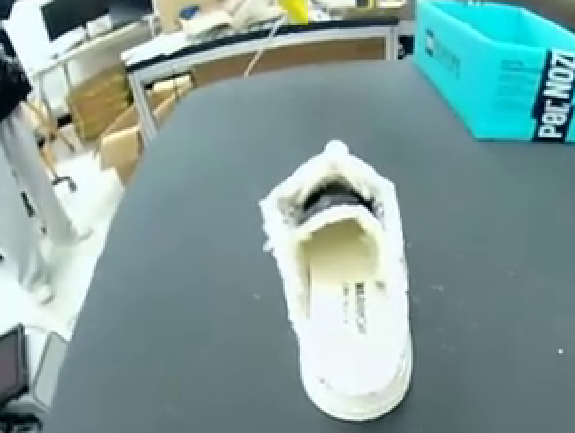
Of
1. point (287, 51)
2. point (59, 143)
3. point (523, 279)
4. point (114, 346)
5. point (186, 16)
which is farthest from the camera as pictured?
point (59, 143)

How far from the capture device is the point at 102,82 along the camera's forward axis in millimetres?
2831

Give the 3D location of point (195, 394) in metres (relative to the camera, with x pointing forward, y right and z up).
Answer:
(0.285, -0.074, -0.130)

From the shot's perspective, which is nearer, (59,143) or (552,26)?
(552,26)

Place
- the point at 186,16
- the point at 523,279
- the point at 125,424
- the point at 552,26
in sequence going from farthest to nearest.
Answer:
the point at 186,16
the point at 552,26
the point at 523,279
the point at 125,424

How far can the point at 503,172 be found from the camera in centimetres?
44.5

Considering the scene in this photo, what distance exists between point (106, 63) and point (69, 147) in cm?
72.3

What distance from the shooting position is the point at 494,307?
0.296 meters

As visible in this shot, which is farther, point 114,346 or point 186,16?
point 186,16

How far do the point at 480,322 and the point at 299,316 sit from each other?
150 millimetres

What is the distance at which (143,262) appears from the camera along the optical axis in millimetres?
421

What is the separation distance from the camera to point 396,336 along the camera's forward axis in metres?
0.250

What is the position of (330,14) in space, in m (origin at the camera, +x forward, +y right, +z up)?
(1.379, 0.116, 0.757)

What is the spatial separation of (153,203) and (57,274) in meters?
1.585

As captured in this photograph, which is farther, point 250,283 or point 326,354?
point 250,283

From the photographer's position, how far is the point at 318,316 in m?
0.292

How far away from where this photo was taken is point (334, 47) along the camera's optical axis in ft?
4.764

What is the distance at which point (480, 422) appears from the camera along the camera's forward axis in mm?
224

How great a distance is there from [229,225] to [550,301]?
32.5 centimetres

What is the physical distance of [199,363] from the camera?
30.7cm

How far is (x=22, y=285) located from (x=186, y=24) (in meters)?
1.360

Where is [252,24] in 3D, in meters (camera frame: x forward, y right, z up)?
(1.426, -0.159, 0.734)

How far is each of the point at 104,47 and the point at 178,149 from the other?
2.984m
